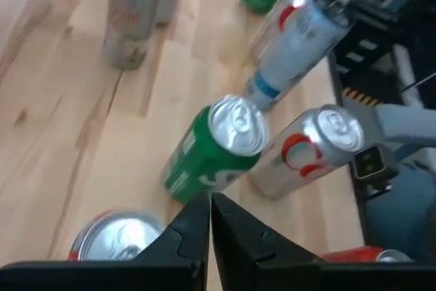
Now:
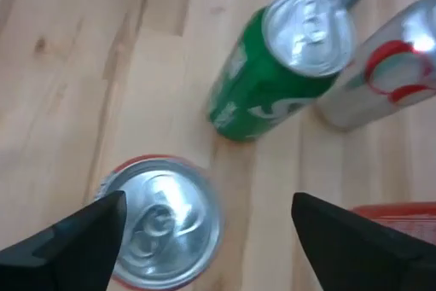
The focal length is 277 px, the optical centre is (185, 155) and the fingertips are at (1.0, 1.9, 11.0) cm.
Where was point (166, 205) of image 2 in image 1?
[135, 245]
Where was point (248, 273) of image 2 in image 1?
out of view
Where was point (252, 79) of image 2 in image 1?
[200, 155]
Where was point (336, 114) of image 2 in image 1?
[266, 185]
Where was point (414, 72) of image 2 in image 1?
[312, 155]
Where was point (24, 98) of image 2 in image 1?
[0, 161]
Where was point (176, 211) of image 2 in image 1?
[141, 248]
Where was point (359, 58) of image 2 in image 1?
[278, 143]
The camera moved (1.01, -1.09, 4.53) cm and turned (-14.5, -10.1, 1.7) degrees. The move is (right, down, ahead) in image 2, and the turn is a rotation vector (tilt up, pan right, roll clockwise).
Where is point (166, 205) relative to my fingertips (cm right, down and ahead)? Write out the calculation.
Same point in image 1: (135, 245)
Lens distortion: small
With the camera's turn undone = (135, 245) rotated by (14.5, 10.1, -1.7) degrees = (187, 172)
Disparity in y = 172 - 205 = -33 px
Pixels from centre = 172 - 155 = 17 px
Depth = (focal length * move down - pixels from centre * move ahead) / disparity = (277 * (-1.09) - 17 * 4.53) / (-33) = (-301.93 - 77.01) / (-33) = -378.94 / (-33) = 11.5 cm
Right of the camera = (x - centre x) * depth / focal length = (166 - 185) * 11.5 / 277 = -0.8 cm
Down from the camera = (y - centre y) * depth / focal length = (205 - 155) * 11.5 / 277 = 2.1 cm
Offset = (right, down, depth) - fingertips = (-0.8, 2.1, 11.5) - (1.0, 1.9, 11.0) = (-1.8, 0.2, 0.5) cm
Is that point where the fingertips would close? yes
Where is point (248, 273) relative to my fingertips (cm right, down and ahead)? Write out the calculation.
Same point in image 1: out of view, so can't triangulate
Depth ≈ 23.4 cm
Right of the camera = (x - centre x) * depth / focal length = (248 - 185) * 23.4 / 277 = 5.3 cm
Down from the camera = (y - centre y) * depth / focal length = (273 - 155) * 23.4 / 277 = 10.0 cm
Offset = (right, down, depth) - fingertips = (5.3, 10.0, 23.4) - (1.0, 1.9, 11.0) = (4.3, 8.1, 12.4) cm
Is that point where the fingertips would close? no
